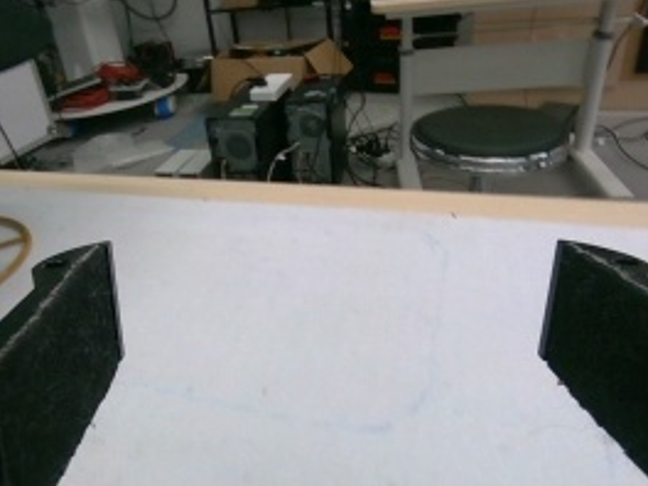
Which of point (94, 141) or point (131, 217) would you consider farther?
point (94, 141)

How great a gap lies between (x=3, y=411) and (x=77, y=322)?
0.02 m

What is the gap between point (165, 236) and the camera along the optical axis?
39.6 centimetres

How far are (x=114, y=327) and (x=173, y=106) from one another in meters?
2.94

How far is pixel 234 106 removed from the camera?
1635mm

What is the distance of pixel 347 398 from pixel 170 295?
13.9 cm

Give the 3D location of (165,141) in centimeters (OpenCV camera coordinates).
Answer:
(-74.4, -47.7, 244.5)

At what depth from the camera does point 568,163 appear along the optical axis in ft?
6.32

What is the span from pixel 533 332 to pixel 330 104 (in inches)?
59.87

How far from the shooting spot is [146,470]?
0.22m

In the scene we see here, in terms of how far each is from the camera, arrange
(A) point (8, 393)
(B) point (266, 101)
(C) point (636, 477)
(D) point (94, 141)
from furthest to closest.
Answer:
(D) point (94, 141), (B) point (266, 101), (C) point (636, 477), (A) point (8, 393)

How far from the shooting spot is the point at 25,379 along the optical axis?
0.218ft

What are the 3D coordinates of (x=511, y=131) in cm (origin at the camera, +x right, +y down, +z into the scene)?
(37.4, -22.4, 111.3)

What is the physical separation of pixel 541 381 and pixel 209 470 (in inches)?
6.14

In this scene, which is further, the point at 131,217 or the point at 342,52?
the point at 342,52

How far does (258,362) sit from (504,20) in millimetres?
2242

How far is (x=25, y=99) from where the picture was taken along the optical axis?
223.8 cm

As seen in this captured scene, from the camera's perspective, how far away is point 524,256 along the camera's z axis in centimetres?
34.4

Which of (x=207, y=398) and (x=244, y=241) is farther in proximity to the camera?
(x=244, y=241)

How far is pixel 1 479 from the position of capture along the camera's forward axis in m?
0.06

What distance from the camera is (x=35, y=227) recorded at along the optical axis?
42.8cm

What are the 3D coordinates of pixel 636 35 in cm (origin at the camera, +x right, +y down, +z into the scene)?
(121.8, -81.2, 221.2)

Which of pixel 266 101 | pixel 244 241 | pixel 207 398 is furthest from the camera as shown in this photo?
pixel 266 101
